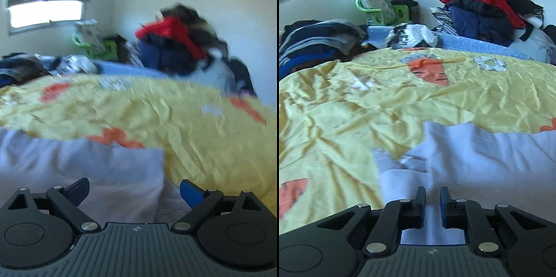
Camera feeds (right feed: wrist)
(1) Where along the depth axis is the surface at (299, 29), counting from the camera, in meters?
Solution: Roughly 0.405 meters.
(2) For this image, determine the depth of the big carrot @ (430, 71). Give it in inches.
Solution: Roughly 15.9 inches.
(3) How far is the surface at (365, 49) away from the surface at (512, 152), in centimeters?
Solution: Roughly 53.3 centimeters.
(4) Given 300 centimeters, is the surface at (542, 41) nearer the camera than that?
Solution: Yes.
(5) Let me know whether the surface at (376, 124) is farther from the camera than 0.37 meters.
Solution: No.
